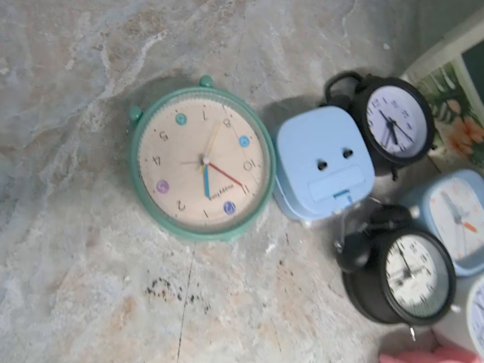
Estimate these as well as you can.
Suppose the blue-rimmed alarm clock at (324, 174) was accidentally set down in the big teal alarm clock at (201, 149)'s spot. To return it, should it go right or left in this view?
Right.
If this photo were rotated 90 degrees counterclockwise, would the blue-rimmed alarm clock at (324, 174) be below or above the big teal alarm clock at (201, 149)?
Above.
